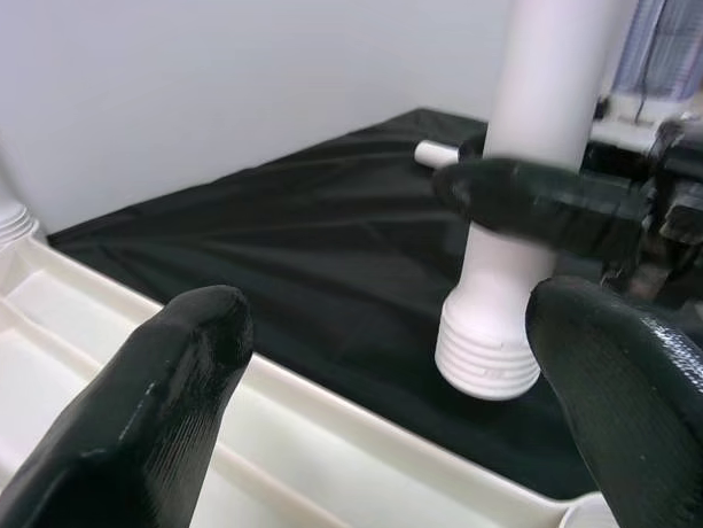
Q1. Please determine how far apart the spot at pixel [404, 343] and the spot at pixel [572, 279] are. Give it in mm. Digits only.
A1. 216

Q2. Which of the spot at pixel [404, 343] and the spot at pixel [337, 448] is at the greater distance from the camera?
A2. spot at pixel [404, 343]

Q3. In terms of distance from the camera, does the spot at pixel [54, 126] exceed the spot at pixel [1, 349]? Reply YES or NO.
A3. YES

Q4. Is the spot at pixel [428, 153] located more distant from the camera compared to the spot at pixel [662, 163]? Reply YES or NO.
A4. YES

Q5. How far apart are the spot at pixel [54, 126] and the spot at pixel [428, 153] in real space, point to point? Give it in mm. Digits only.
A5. 401

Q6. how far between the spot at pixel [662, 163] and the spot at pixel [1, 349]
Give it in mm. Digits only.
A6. 392

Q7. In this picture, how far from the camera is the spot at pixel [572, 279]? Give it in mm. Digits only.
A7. 93

